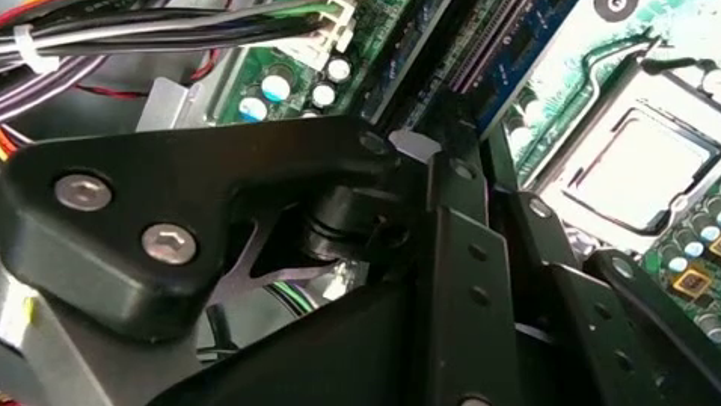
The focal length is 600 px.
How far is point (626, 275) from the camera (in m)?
0.122
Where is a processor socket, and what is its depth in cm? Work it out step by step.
Location: (655, 139)
Edges: (588, 233), (695, 89)
Span in pixels = sqrt((695 - 588)**2 + (233 - 89)**2) = 179 px
Physical span ~ 5.5 cm
Depth = focal length * physical span / span in pixels = 600 * 5.5 / 179 = 18.4 cm
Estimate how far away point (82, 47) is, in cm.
11.1
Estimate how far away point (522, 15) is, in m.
0.158
